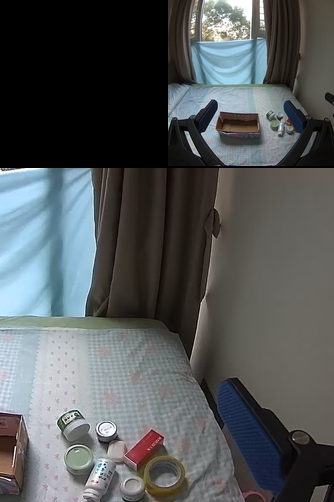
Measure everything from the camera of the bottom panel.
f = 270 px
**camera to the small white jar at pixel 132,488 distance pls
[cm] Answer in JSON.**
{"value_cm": 50.2}

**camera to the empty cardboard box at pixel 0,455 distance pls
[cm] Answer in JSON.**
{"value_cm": 50.8}

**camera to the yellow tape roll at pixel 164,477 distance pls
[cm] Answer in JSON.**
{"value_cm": 57.7}

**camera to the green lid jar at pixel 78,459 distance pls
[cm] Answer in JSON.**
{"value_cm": 54.0}

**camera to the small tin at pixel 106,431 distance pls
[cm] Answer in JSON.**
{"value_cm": 62.2}

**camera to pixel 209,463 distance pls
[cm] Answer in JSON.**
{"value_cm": 61.8}

